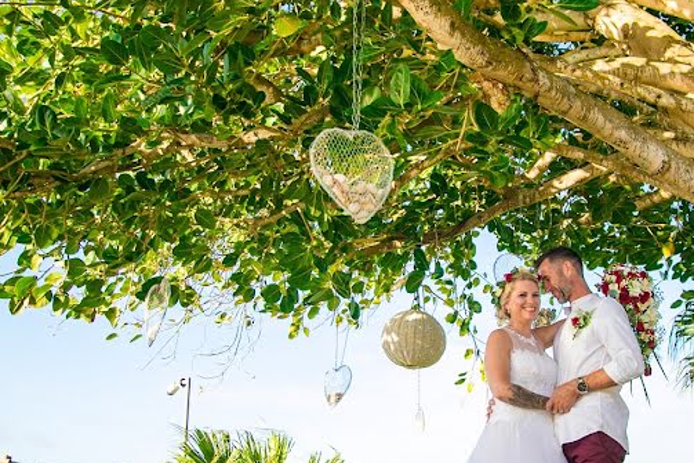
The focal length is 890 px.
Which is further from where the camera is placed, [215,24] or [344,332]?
[344,332]

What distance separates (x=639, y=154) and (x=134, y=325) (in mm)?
4428

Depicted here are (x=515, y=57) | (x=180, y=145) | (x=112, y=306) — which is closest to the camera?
(x=515, y=57)

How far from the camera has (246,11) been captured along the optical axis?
4.13m

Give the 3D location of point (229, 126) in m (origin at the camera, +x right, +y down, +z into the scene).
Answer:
(-0.65, -0.58, 5.02)

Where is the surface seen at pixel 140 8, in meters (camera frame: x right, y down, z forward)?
(-0.89, -0.96, 3.95)

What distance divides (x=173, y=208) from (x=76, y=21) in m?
1.12

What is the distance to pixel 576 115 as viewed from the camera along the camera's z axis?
4.04m

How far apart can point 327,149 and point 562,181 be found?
288cm

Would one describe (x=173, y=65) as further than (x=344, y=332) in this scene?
No

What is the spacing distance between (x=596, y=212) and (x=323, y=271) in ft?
7.89

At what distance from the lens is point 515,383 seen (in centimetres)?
408

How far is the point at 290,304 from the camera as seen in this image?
17.7ft

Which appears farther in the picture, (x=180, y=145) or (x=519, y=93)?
(x=180, y=145)

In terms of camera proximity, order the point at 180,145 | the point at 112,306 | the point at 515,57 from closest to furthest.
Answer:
the point at 515,57 < the point at 180,145 < the point at 112,306

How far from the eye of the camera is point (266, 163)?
511 cm

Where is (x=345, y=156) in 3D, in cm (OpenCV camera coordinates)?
(0, -29, 351)

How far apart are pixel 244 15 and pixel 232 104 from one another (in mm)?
498

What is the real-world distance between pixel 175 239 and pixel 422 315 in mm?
1558

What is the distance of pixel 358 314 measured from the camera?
590 centimetres

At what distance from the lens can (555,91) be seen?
12.9ft

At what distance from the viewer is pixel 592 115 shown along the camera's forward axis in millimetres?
4044

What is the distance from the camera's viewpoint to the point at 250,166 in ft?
17.2
